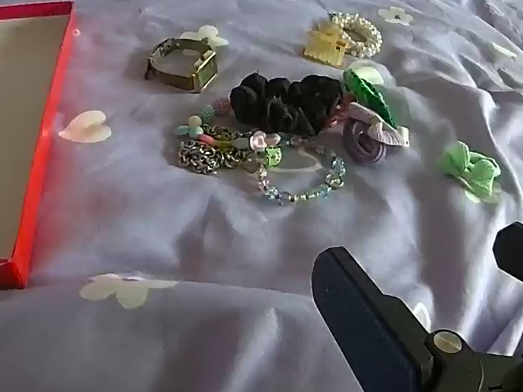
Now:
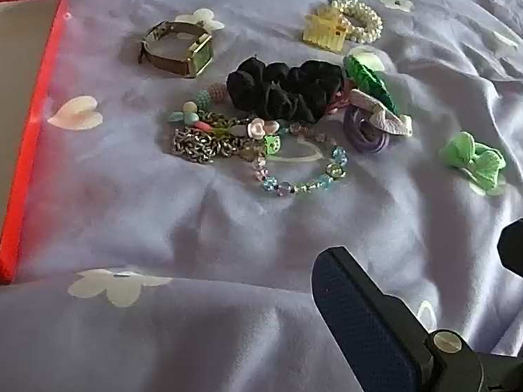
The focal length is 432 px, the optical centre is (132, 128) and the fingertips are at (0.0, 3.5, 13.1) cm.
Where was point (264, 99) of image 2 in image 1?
[265, 112]
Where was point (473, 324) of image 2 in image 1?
[467, 327]
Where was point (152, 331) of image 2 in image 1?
[159, 332]
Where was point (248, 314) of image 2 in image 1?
[250, 316]
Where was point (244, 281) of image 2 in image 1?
[247, 284]
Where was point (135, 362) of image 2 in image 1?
[142, 361]
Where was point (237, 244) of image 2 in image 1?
[240, 251]
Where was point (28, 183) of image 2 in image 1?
[40, 193]
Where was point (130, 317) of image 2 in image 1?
[139, 318]
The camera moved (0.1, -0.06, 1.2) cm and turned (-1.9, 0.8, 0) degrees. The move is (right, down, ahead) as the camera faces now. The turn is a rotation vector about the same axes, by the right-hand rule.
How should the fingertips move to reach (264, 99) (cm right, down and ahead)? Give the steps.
Same point in image 1: (265, 112)
Lens distortion: small
With the camera's turn undone = (265, 112) rotated by (1.9, -0.8, 0) degrees = (259, 98)
Disparity in x = 259 - 264 = -5 px, too small to triangulate
Depth by eye ~ 26.4 cm
Right of the camera ~ 8.3 cm
Down from the camera ~ -1.8 cm
From the fingertips = (right, down, depth) - fingertips = (8.3, -1.8, 26.4) - (0.0, 3.5, 13.1) = (8.3, -5.3, 13.3) cm
Is that point where the fingertips would close? no
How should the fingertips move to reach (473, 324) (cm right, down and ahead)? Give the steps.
Same point in image 1: (467, 327)
Lens distortion: too large to triangulate
Depth by eye ~ 14.5 cm
Right of the camera ~ 16.7 cm
Down from the camera ~ 9.6 cm
From the fingertips = (right, down, depth) - fingertips = (16.7, 9.6, 14.5) - (0.0, 3.5, 13.1) = (16.7, 6.1, 1.4) cm
Is that point where the fingertips would close? no
